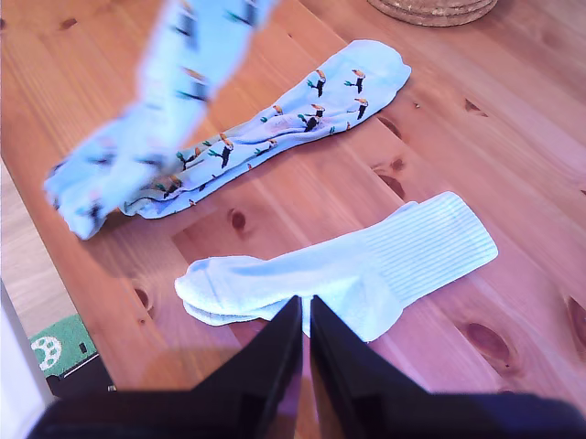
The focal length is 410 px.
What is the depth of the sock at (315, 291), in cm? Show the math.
Physical size ≈ 22.7 cm
Edge pixels: (206, 322), (493, 243)
Apparent size = √((493 − 206)² + (322 − 243)²) = 298 px
Depth = focal length × physical size / apparent size = 410 × 22.7 / 298 = 31.2 cm
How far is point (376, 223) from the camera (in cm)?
35.9
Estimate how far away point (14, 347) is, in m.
0.291
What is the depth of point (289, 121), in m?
0.397
